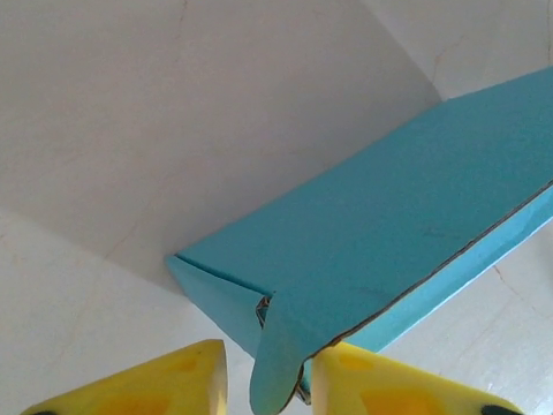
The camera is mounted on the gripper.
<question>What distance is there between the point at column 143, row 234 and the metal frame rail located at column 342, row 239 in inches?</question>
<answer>Metal frame rail not found.</answer>
<question>The point at column 48, row 194 — depth in inches?</question>
<answer>8.0 inches.</answer>
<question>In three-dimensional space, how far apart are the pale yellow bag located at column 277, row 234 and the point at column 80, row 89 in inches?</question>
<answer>Not in this picture.</answer>
<question>For this photo, is the box located at column 410, row 229 or the point at column 338, row 393 closer to the camera?</question>
<answer>The point at column 338, row 393.</answer>
